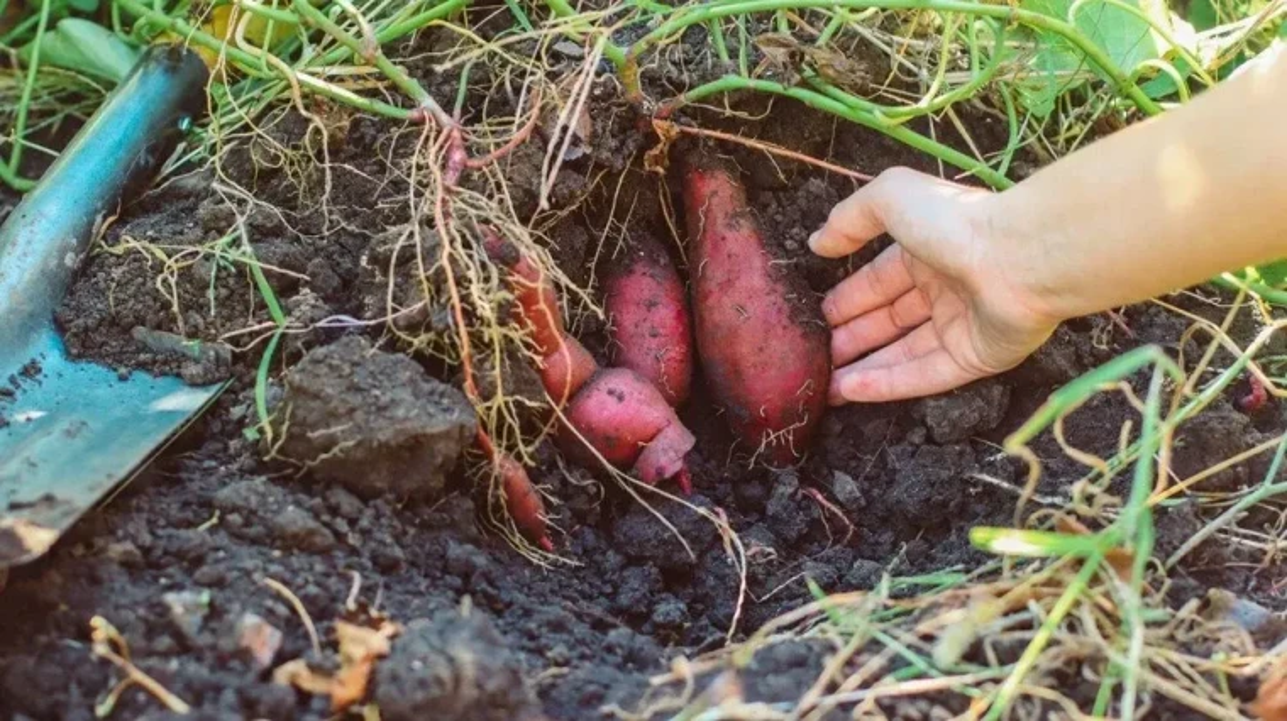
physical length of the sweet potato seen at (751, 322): 16 cm.
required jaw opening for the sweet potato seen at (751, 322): 6 cm.
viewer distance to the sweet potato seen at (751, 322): 86 cm.
